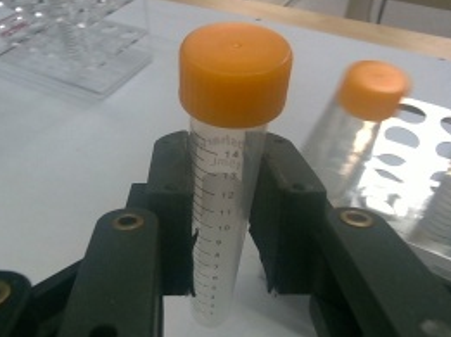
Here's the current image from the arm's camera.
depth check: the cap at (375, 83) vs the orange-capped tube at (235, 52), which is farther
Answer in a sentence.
The farther one is the cap.

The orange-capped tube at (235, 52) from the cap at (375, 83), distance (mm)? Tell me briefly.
Roughly 80 millimeters in a straight line.

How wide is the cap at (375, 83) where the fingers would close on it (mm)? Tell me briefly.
19 millimeters

